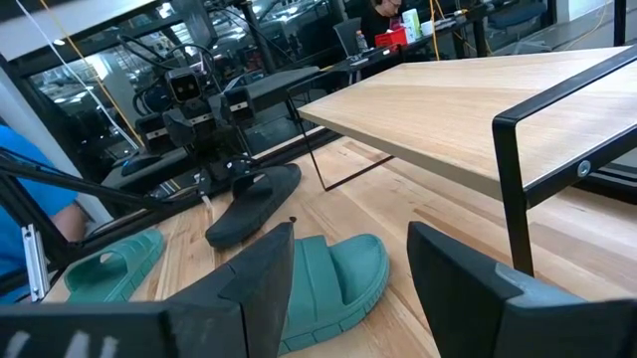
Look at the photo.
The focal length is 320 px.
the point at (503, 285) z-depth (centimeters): 6.2
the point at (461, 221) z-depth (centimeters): 36.8
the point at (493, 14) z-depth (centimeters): 319.3
